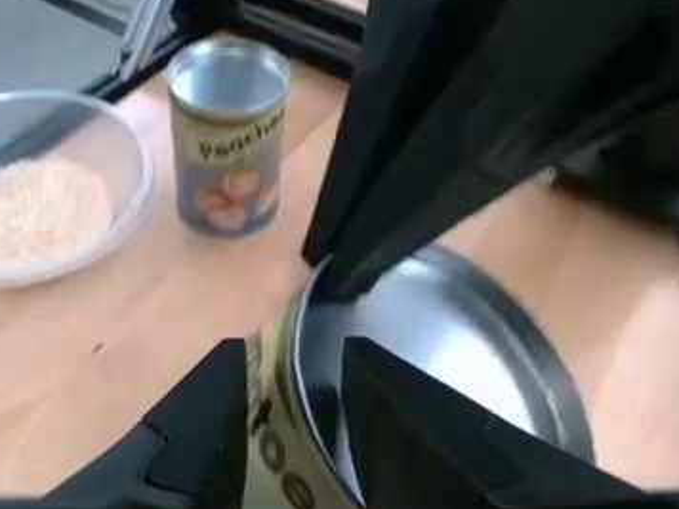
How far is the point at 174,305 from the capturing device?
34.6cm

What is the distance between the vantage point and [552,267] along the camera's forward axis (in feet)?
1.34

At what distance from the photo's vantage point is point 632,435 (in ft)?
1.12

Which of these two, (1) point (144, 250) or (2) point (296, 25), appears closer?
(1) point (144, 250)

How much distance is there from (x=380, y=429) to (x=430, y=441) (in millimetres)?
17

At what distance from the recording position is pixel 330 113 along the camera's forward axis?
47.9cm

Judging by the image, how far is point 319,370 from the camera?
113mm

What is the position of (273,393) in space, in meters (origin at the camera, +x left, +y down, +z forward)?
(0.012, 0.024, 0.107)

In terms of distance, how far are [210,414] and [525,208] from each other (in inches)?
15.59

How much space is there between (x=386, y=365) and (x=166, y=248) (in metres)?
0.30

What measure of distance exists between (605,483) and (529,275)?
34.9 centimetres

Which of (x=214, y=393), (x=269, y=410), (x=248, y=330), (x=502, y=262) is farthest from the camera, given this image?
(x=502, y=262)

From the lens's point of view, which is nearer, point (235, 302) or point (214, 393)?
point (214, 393)

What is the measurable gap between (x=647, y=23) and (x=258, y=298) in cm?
28.0

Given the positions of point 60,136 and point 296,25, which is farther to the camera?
point 296,25

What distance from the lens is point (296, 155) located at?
44.4cm

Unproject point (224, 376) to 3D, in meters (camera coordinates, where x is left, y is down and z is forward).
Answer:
(0.016, 0.017, 0.084)

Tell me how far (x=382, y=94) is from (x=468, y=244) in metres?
0.31

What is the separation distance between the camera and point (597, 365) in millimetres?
366

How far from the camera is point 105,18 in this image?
196.4 centimetres

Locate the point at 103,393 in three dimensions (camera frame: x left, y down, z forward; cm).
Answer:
(12.2, 7.2, 30.4)

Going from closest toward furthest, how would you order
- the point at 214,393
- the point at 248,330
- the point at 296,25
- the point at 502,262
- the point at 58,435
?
the point at 214,393 < the point at 58,435 < the point at 248,330 < the point at 502,262 < the point at 296,25

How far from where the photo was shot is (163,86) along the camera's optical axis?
47.5 cm
